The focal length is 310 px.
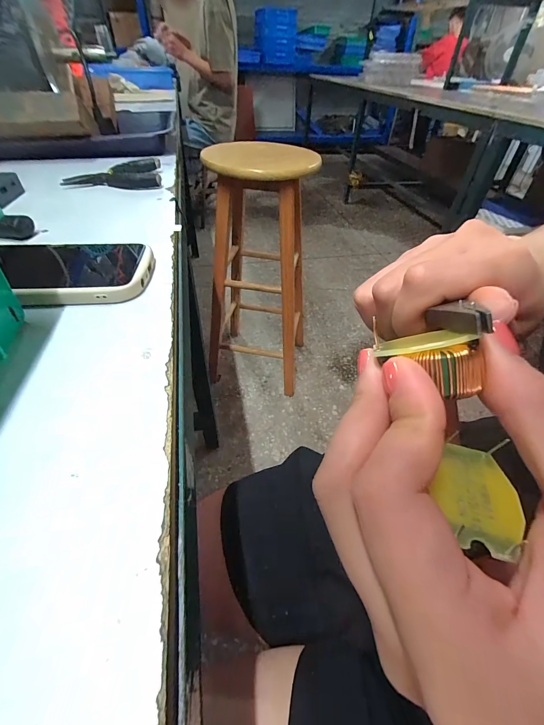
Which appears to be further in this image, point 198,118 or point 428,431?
point 198,118

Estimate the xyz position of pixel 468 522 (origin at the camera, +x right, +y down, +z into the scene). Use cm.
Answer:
(5.2, 4.2, 8.2)

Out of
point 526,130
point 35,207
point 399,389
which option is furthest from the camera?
point 526,130

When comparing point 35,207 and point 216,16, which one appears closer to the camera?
point 35,207

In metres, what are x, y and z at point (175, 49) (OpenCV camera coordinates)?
(-0.490, -1.589, 1.582)

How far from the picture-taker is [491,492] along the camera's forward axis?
0.288 feet

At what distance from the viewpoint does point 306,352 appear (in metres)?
1.271

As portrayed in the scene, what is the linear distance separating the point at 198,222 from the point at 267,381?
1.546 m

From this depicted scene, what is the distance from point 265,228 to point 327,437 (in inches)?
62.25

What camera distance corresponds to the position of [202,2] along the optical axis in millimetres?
1546

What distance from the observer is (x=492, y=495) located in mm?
87

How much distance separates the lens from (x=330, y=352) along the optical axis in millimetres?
1272

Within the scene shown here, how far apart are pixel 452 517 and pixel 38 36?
0.798m

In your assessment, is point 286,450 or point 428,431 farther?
point 286,450

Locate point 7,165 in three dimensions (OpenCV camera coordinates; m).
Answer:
(-0.420, -0.313, 0.494)

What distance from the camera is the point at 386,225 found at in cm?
232.0

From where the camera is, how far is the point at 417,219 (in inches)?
94.02

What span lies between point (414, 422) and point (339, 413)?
3.309ft

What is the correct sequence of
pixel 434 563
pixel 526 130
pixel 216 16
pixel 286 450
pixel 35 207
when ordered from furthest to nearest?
pixel 216 16
pixel 526 130
pixel 286 450
pixel 35 207
pixel 434 563

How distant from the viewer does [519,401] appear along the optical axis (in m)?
0.085

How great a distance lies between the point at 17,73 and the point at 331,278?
142.0 centimetres

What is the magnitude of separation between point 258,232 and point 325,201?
2.522 feet

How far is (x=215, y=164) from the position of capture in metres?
0.673
